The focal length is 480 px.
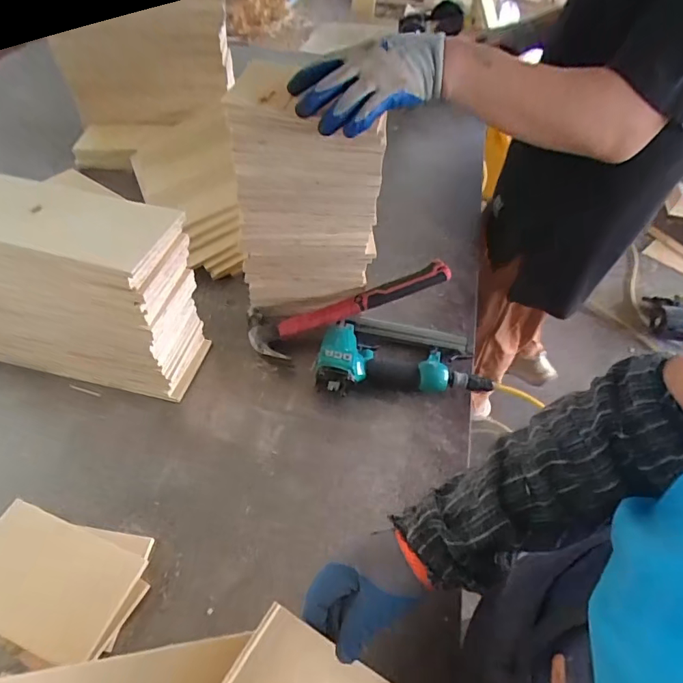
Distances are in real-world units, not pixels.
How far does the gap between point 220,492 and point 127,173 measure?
2.700 feet

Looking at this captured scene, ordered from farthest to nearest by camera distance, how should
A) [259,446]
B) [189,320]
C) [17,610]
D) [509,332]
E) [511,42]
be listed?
[509,332], [511,42], [189,320], [259,446], [17,610]

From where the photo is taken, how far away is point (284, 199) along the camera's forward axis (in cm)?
62.8

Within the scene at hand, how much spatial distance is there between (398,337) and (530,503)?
38.6 cm

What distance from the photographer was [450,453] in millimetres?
677

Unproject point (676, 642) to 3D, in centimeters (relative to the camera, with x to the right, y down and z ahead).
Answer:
(18.0, 16.1, 25.5)

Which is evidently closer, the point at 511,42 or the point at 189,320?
the point at 189,320

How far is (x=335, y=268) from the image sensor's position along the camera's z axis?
728 mm

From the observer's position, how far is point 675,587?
27.1 cm

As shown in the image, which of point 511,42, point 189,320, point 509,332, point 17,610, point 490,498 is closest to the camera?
point 490,498

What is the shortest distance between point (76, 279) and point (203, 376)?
227 mm

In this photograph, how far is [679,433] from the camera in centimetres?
36.4

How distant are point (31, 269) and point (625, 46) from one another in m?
0.782

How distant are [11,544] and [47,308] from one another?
0.280 m

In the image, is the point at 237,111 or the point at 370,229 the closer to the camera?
the point at 237,111

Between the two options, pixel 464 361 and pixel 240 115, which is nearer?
pixel 240 115

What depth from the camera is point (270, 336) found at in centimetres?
73.8

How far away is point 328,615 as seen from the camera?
430 mm

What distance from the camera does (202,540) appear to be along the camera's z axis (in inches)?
22.59

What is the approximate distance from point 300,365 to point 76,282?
330mm

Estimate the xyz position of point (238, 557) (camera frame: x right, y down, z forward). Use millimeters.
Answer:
(-123, 257, 567)

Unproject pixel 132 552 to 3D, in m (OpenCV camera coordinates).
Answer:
(-0.236, 0.238, 0.537)

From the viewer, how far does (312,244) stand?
689 mm
